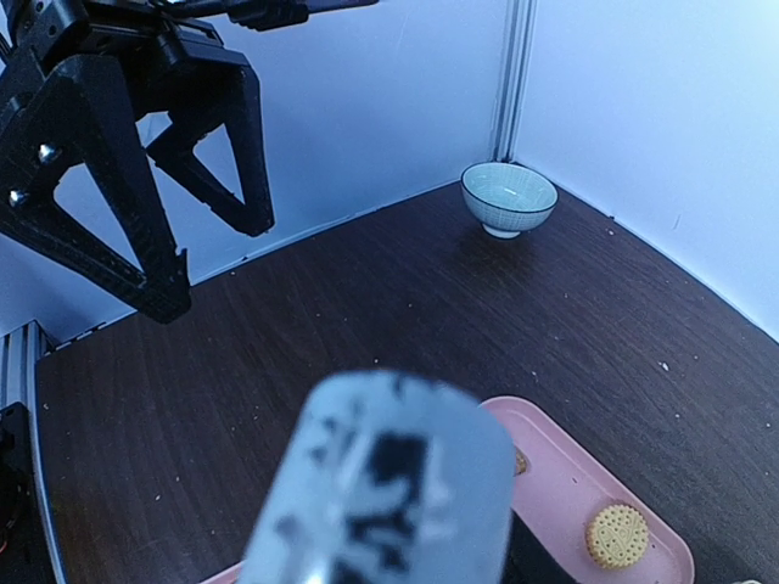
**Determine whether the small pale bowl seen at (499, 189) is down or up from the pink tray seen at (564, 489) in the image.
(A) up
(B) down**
A

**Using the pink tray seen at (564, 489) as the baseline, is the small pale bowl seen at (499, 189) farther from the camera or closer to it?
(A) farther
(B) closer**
A

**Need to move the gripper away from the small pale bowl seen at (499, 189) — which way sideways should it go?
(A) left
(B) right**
A

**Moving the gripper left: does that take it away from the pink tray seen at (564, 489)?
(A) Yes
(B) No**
A

